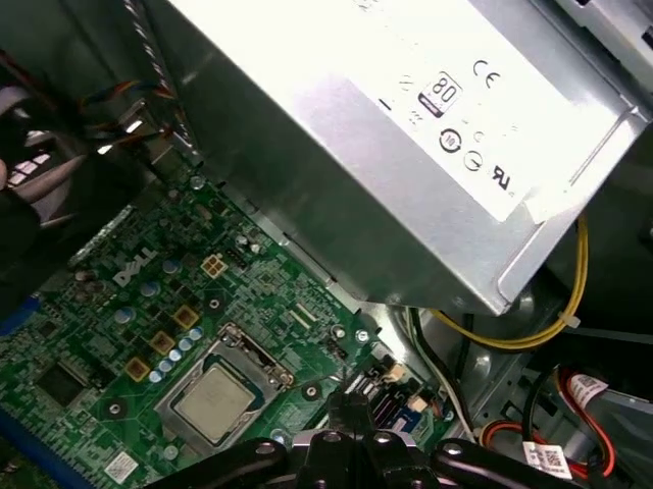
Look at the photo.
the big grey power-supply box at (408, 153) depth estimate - 0.11 metres.
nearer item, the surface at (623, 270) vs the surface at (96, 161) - The surface at (96, 161).
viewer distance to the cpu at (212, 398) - 0.22 metres.
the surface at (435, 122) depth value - 0.11 metres.
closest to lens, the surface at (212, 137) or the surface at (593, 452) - The surface at (212, 137).
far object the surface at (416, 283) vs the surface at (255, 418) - The surface at (255, 418).
